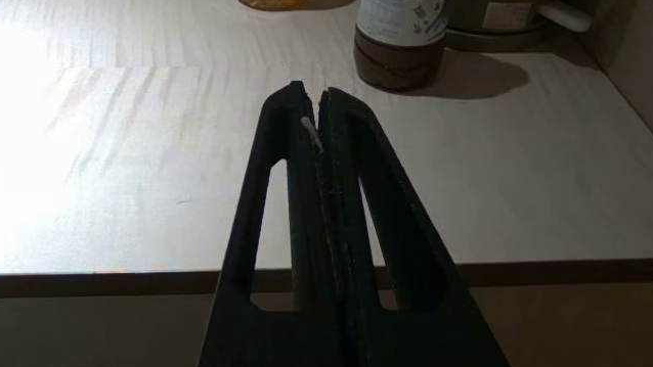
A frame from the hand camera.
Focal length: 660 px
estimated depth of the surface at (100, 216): 0.37m
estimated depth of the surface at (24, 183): 0.39m
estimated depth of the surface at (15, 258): 0.34m
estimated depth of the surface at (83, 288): 0.35m
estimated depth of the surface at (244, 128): 0.44m
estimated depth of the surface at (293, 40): 0.53m
